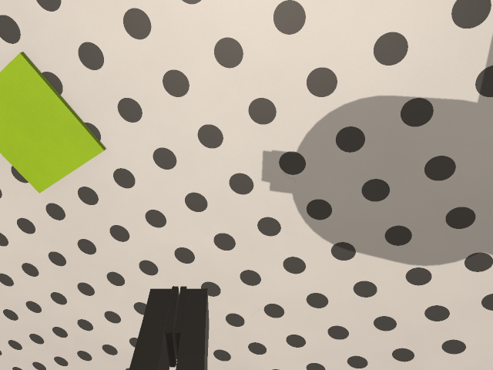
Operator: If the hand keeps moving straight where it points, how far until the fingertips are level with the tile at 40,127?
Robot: 112 mm along the approach axis.
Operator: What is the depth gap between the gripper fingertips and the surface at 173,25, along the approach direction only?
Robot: Roughly 96 mm ahead of the tips.
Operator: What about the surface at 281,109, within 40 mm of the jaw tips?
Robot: no
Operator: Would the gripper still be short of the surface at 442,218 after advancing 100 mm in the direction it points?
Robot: no
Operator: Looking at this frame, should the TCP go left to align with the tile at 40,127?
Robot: yes
